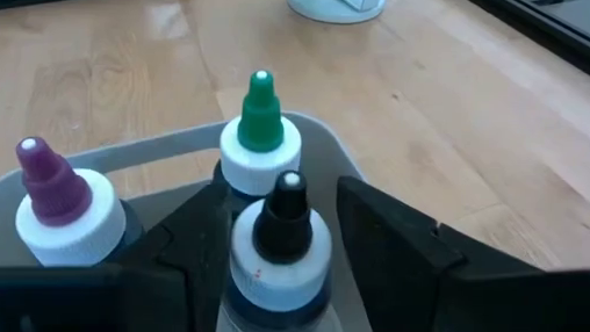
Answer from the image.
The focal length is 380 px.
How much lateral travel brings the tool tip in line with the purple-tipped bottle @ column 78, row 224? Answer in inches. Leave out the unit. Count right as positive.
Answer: -2.2
